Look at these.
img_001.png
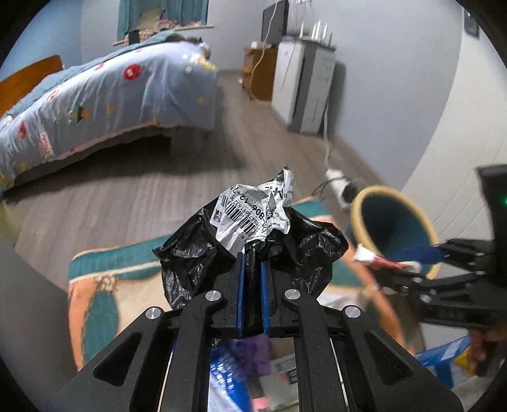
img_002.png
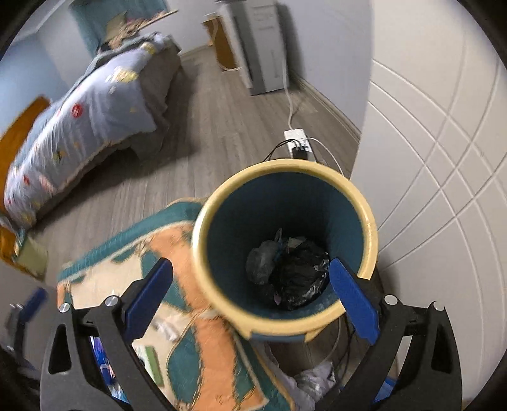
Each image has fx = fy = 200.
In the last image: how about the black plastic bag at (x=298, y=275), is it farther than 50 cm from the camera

No

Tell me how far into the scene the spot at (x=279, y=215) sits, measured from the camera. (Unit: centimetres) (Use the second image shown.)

The distance from the camera to the spot at (x=279, y=215) is 40.9 cm.

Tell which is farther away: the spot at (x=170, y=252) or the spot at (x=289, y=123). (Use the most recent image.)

Comparing how far the spot at (x=170, y=252) and the spot at (x=289, y=123) are from the camera, the farther is the spot at (x=289, y=123).

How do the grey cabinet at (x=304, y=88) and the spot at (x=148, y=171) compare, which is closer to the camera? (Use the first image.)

In the depth comparison of the grey cabinet at (x=304, y=88) and the spot at (x=148, y=171), the closer one is the spot at (x=148, y=171).

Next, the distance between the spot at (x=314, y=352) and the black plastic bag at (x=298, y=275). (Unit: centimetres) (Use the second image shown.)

In the real scene, the spot at (x=314, y=352) and the black plastic bag at (x=298, y=275) are separated by 21.0 cm, point to point.

